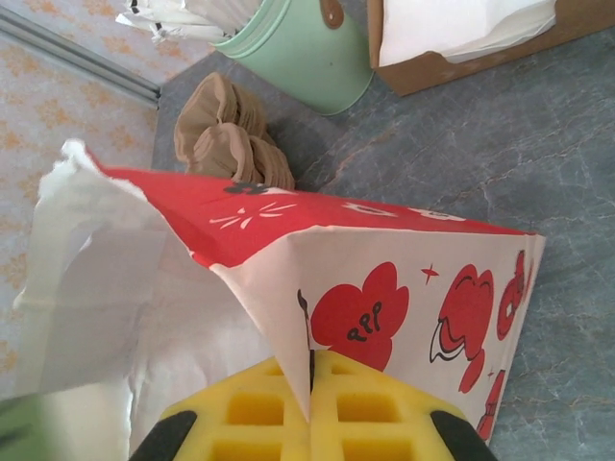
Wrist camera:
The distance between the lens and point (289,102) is 49.8 cm.
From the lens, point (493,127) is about 32.1 cm away.
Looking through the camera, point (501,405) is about 27.8 cm away.
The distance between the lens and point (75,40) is 67.9 cm.
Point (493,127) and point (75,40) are 73.3 cm apart.
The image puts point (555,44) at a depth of 29.8 cm.
